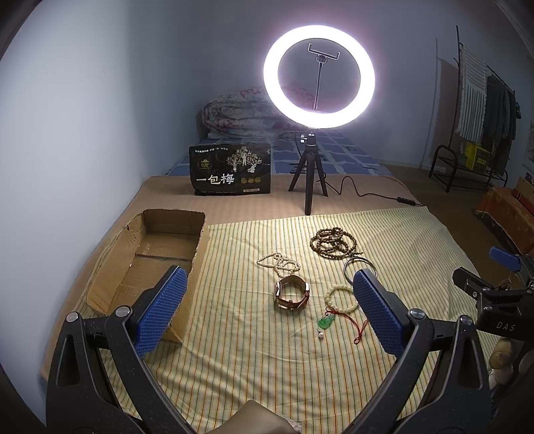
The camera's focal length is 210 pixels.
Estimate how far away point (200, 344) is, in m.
0.238
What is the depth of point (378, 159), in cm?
171.9
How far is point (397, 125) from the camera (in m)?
1.516
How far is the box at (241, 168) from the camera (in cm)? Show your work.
True size ≈ 22.8 cm
Opposite edges: (189, 169), (270, 168)
Size in the image = √((270 - 189)² + (169 - 168)²) = 81 px
Distance = focal length · true size / size in the image = 210 · 22.8 / 81 = 59.1 cm
